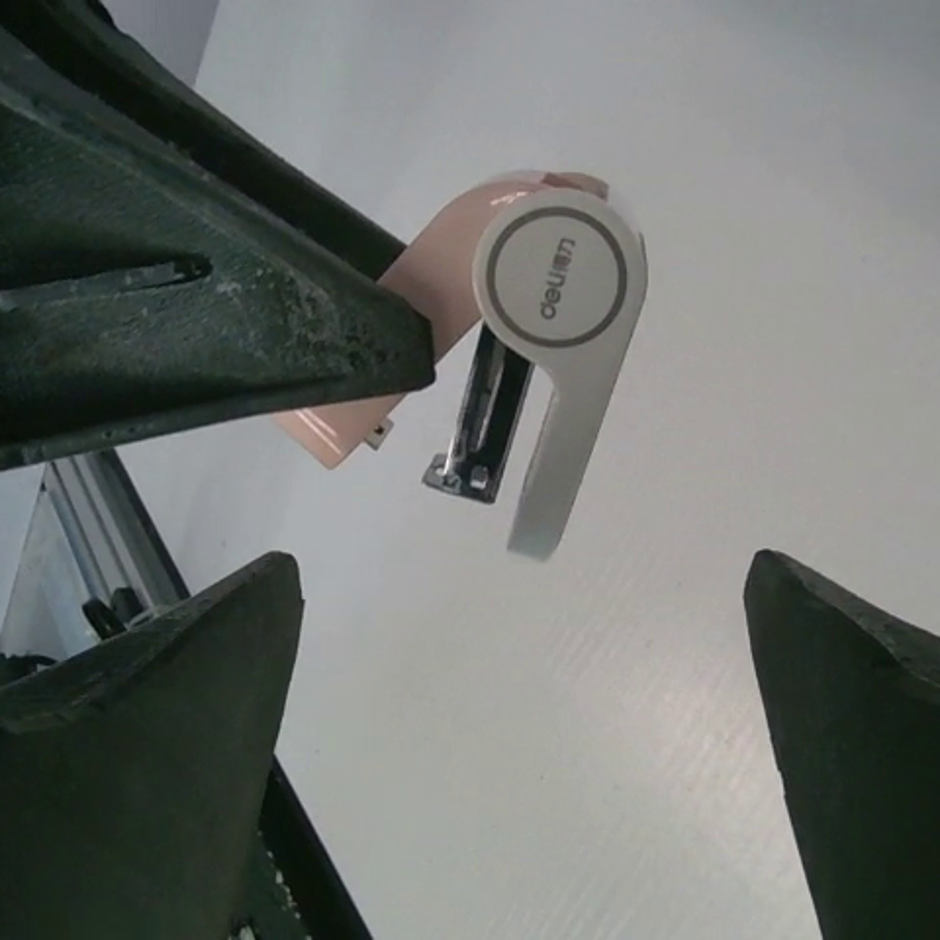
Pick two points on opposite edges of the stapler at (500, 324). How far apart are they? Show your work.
Real size ≈ 5.3 cm
Edges: (444, 491), (552, 172)
Size in the image = √((552 - 444)² + (491 - 172)²) = 337 px
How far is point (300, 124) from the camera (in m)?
0.46
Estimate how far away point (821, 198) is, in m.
0.24
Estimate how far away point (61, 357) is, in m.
0.13
